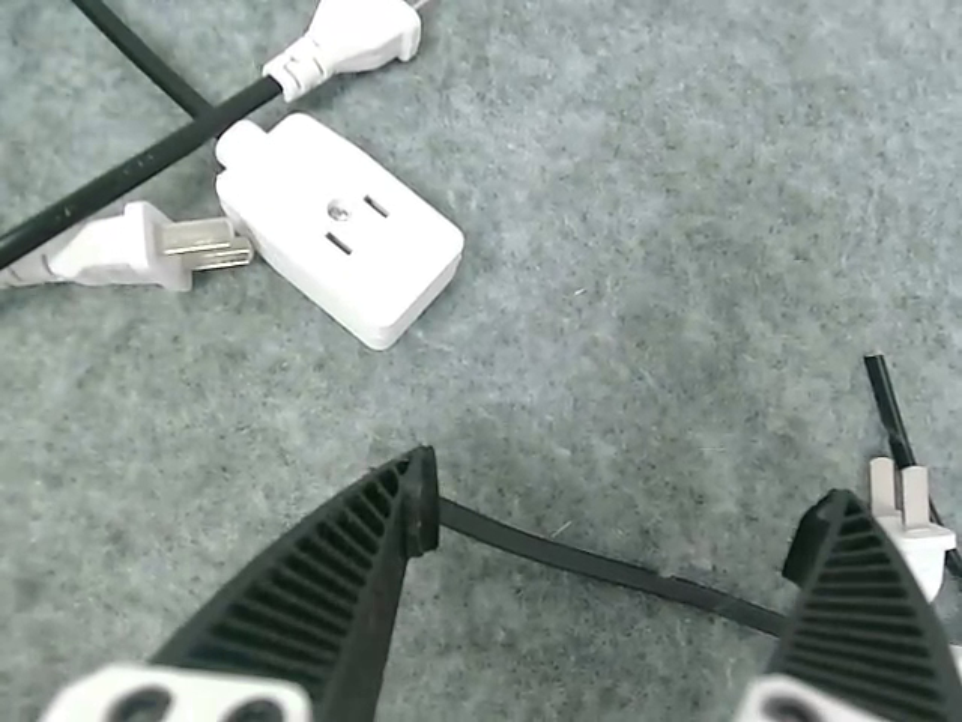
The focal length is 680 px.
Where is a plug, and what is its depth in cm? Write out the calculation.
Location: (338, 226)
Edge pixels: (282, 274), (374, 161)
Size in pixels = sqrt((374 - 282)^2 + (274 - 161)^2) = 146 px
Physical size: about 3.3 cm
Depth = focal length * physical size / size in pixels = 680 * 3.3 / 146 = 15.4 cm
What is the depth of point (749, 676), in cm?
16.9
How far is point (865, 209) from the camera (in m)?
0.206
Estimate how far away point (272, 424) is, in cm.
15.6
